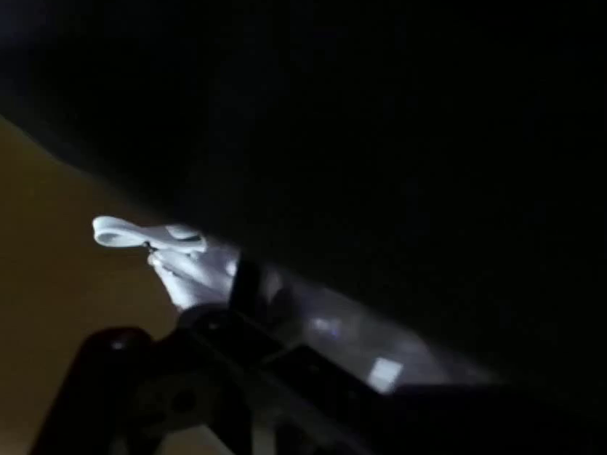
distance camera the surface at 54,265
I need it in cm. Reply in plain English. About 23.0 centimetres from the camera.
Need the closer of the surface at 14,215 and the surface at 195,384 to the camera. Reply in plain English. Should be the surface at 195,384.
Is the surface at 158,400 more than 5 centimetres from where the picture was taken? yes
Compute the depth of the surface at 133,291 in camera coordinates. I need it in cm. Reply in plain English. It's about 22.0 centimetres away.
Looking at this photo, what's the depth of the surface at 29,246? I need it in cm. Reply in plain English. It's 23.9 centimetres away.
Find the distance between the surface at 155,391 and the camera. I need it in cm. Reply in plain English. The surface at 155,391 sits about 11.0 centimetres away.
